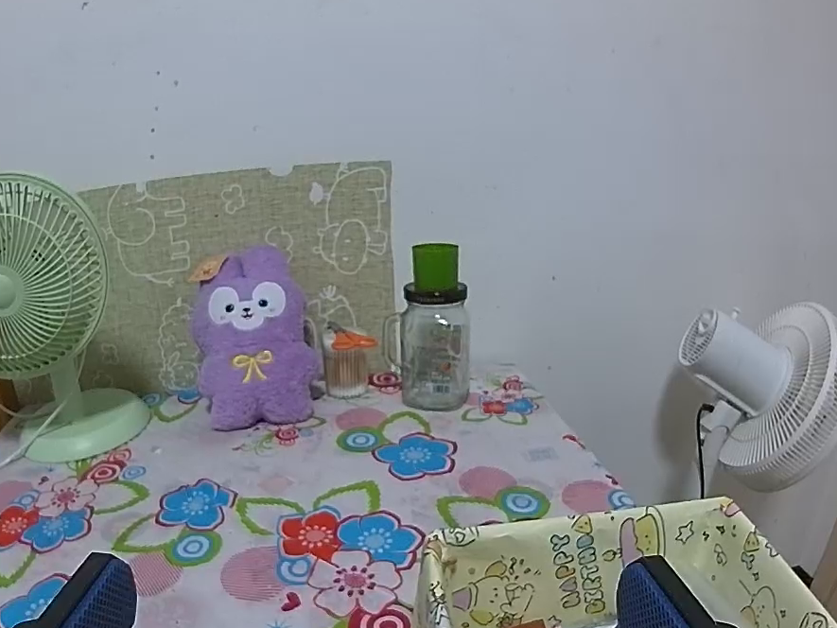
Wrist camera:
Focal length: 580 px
Told to pick the object farther right in the photo, which should the robot choose: the purple plush toy at column 261, row 366 or the green fan at column 8, row 255?

The purple plush toy

If a finger tracing straight across the picture must touch the green fan at column 8, row 255 before the purple plush toy at column 261, row 366, does it start from the right or left?

Left

Of the two sideways gaps around the pale yellow paper-covered box at column 555, row 571, is the gap to the left border the larger one?

Yes

